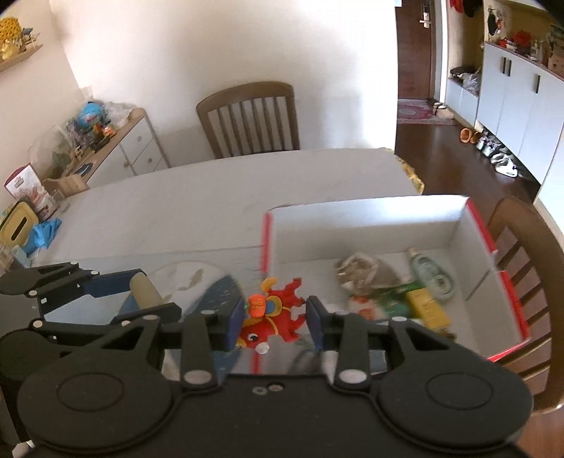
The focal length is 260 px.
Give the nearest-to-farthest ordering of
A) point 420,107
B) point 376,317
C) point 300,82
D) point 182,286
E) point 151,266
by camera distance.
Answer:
point 376,317, point 182,286, point 151,266, point 300,82, point 420,107

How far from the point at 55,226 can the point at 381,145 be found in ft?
5.050

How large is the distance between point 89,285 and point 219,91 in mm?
1117

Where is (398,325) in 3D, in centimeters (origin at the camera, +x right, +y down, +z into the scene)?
(4.5, 3.1, 8.5)

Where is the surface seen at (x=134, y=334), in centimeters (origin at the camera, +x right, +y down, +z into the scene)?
(-5.0, 3.4, 7.9)

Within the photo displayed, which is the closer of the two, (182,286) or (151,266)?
(182,286)

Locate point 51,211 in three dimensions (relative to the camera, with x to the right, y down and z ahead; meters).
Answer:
(-0.828, -0.104, 0.701)

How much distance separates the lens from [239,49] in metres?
0.939

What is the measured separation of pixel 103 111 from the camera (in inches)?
40.90

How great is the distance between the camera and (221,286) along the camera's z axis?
0.399 metres

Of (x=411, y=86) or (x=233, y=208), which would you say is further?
(x=411, y=86)

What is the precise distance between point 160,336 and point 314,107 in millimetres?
1299

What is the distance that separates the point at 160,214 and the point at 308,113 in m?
0.950

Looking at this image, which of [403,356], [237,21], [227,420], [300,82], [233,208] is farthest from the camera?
[300,82]

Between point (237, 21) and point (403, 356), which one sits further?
point (237, 21)

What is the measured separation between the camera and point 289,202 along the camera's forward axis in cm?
49.8

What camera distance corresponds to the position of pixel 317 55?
3.138 feet

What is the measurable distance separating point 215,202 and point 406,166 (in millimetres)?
1094

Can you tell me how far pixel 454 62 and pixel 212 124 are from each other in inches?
104.98

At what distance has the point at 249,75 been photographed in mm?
1041

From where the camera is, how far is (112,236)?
54.0 cm

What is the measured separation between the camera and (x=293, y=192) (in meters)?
0.513

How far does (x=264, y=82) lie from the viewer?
100.9cm
